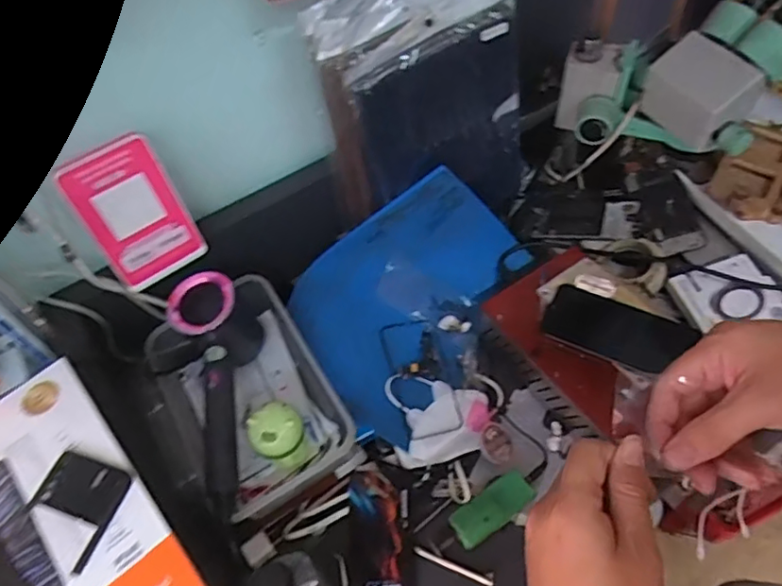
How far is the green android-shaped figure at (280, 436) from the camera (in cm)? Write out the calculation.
Edge pixels: (261, 406), (299, 467)
True size: about 7.4 cm
Size in pixels = sqrt((299 - 261)^2 + (467 - 406)^2) = 72 px
Focal length: about 590 px
Depth = focal length * true size / size in pixels = 590 * 7.4 / 72 = 60.6 cm
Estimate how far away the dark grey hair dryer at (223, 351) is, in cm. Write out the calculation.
Edge pixels: (178, 283), (231, 515)
True size: about 25.2 cm
Size in pixels = sqrt((231 - 178)^2 + (515 - 283)^2) = 238 px
Depth = focal length * true size / size in pixels = 590 * 25.2 / 238 = 62.5 cm
